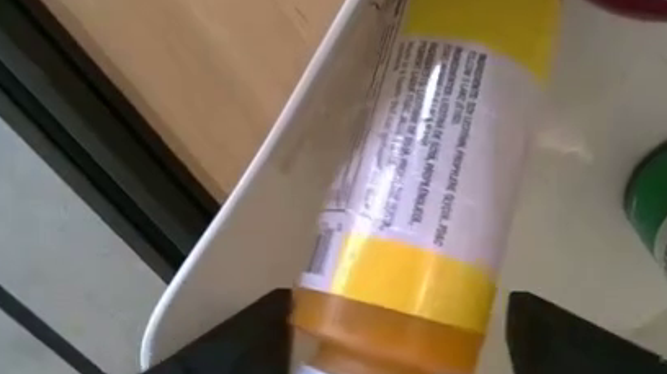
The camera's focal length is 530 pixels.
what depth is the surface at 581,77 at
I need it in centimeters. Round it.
The depth is 13 centimeters.
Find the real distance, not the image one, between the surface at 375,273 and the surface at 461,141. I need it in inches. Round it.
It's about 1 inch.
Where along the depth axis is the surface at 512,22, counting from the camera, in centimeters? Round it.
The surface at 512,22 sits about 9 centimeters away.
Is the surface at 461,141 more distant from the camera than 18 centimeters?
no
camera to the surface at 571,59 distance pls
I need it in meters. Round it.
About 0.13 meters from the camera.
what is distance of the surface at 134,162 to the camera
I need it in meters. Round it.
About 0.14 meters.
